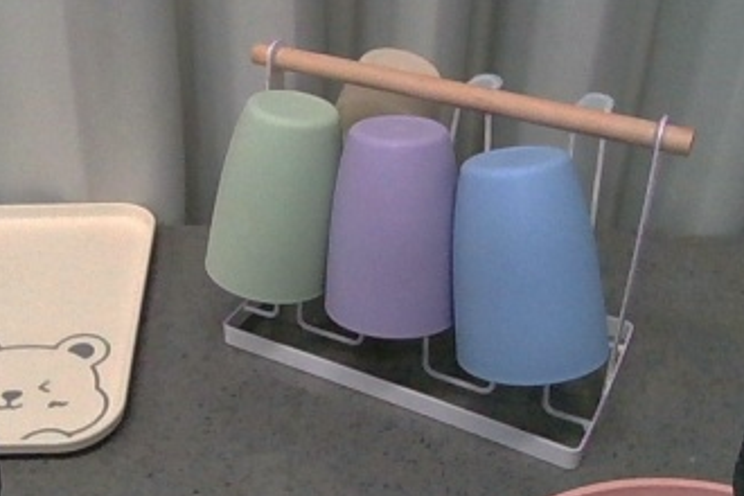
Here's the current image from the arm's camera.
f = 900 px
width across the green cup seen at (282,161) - 6.6 cm
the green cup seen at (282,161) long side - 11.9 cm
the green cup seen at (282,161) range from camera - 48.4 cm
